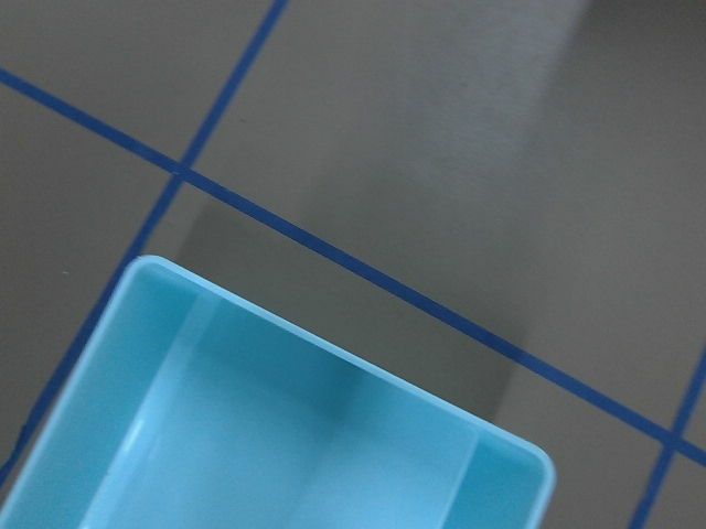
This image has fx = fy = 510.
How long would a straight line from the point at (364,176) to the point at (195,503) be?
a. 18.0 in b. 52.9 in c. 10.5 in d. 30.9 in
c
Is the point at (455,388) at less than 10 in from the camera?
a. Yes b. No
b
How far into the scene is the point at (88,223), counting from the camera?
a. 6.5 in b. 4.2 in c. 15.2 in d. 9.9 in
c
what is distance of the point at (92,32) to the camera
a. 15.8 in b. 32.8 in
a
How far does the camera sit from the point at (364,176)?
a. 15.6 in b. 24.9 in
a
